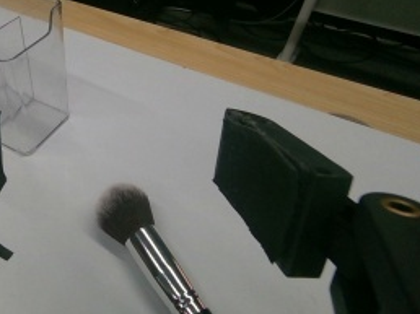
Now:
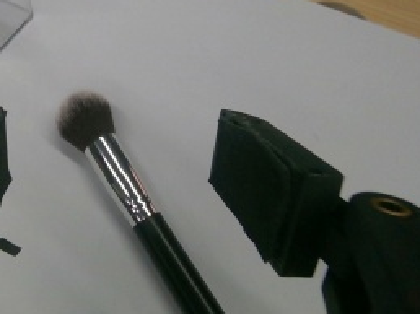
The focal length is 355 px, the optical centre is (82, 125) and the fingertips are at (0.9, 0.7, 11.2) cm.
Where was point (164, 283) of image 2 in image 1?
out of view
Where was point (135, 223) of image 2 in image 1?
out of view
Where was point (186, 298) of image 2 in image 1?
out of view
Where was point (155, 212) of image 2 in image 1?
[204, 308]
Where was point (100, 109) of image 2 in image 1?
[139, 200]
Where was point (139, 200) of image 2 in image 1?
[186, 295]
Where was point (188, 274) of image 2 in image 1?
out of view
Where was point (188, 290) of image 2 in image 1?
out of view
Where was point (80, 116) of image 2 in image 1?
[121, 206]
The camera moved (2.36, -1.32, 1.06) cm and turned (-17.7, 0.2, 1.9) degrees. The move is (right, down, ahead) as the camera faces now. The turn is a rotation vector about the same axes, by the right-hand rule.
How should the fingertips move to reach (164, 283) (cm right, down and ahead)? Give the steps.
Same point in image 1: out of view, so can't triangulate
Depth: about 16.9 cm
Right of the camera = (x - centre x) * depth / focal length = (164 - 82) * 16.9 / 355 = 3.9 cm
Down from the camera = (y - centre y) * depth / focal length = (283 - 125) * 16.9 / 355 = 7.5 cm
From the fingertips = (right, down, depth) - fingertips = (3.9, 7.5, 16.9) - (0.9, 0.7, 11.2) = (3.0, 6.8, 5.7) cm
Between the fingers? no
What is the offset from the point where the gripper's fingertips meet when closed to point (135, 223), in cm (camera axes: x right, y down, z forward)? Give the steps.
Same point in image 1: out of view, so can't triangulate
Depth: about 17.7 cm
Right of the camera = (x - centre x) * depth / focal length = (135 - 82) * 17.7 / 355 = 2.6 cm
Down from the camera = (y - centre y) * depth / focal length = (223 - 125) * 17.7 / 355 = 4.9 cm
From the fingertips = (right, down, depth) - fingertips = (2.6, 4.9, 17.7) - (0.9, 0.7, 11.2) = (1.7, 4.2, 6.5) cm
Between the fingers? no
